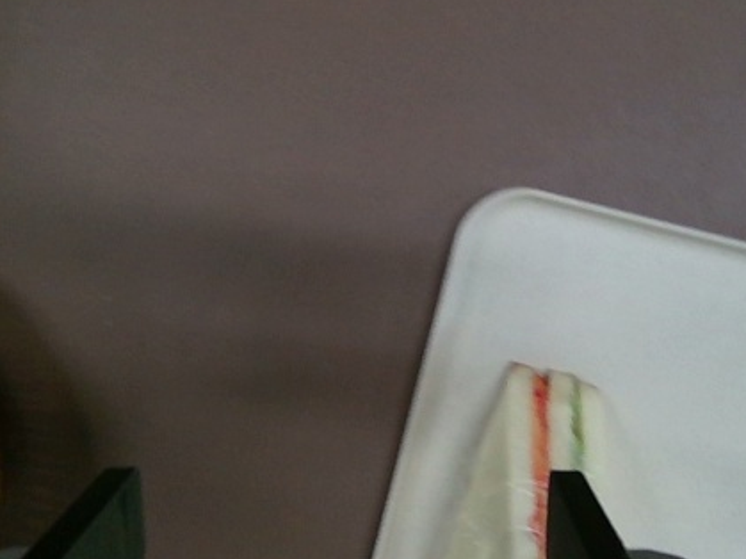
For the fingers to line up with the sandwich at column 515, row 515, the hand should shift 7 cm right.
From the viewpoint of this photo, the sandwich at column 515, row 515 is 34 cm away.
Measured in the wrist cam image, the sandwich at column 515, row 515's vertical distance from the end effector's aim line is 10 cm down.
